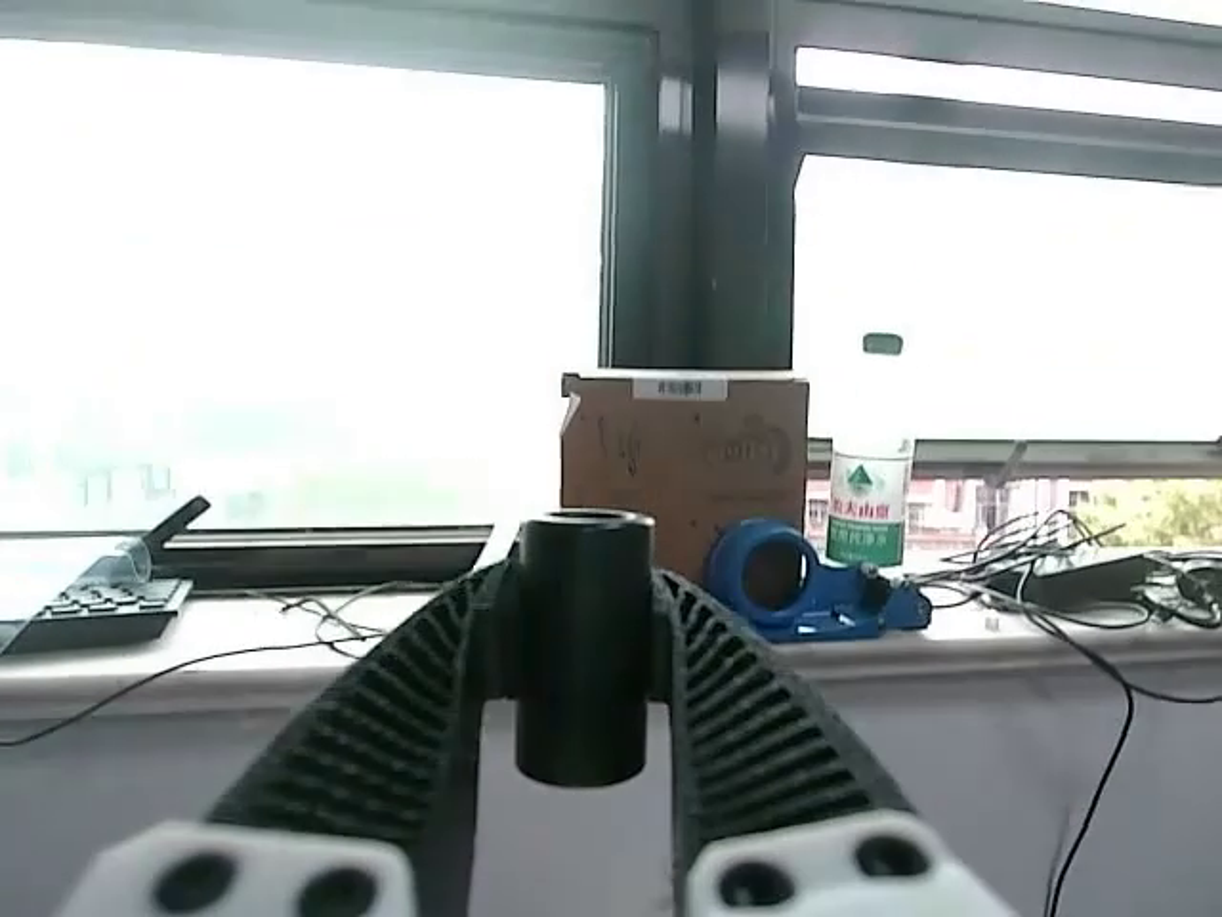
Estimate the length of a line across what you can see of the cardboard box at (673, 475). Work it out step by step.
Actual span ≈ 18.3 cm
Endpoints: (561, 474), (804, 478)
Apparent span = √((804 − 561)² + (478 − 474)²) = 243 px
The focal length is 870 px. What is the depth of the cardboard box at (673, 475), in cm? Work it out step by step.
Depth = focal length × actual span / apparent span = 870 × 18.3 / 243 = 65.5 cm
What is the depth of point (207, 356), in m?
0.826
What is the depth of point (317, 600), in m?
0.702
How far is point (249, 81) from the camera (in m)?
0.812
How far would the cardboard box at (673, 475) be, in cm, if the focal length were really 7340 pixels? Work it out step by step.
Depth = focal length × actual span / apparent span = 7340 × 18.3 / 243 = 552.8 cm
